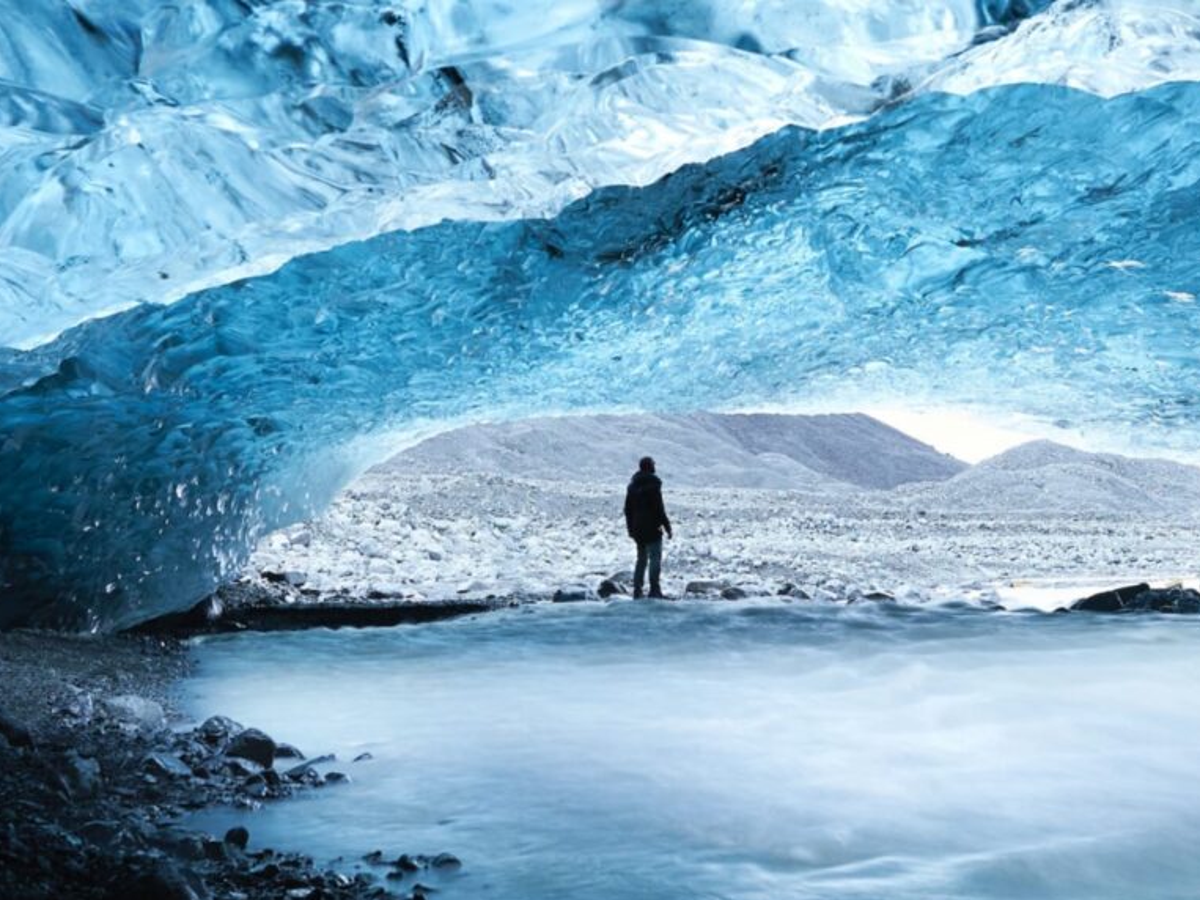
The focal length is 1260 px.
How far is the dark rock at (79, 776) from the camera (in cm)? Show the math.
Endpoints: (57, 773), (101, 773)
Real span ~ 13.8 cm
Span in pixels = 101 - 57 = 44 px
Depth = focal length * real span / span in pixels = 1260 * 13.8 / 44 = 395.2 cm
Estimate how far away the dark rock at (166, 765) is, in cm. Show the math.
Endpoints: (144, 759), (192, 771)
Real span ~ 17.6 cm
Span in pixels = sqrt((192 - 144)**2 + (771 - 759)**2) = 49 px
Depth = focal length * real span / span in pixels = 1260 * 17.6 / 49 = 452.6 cm
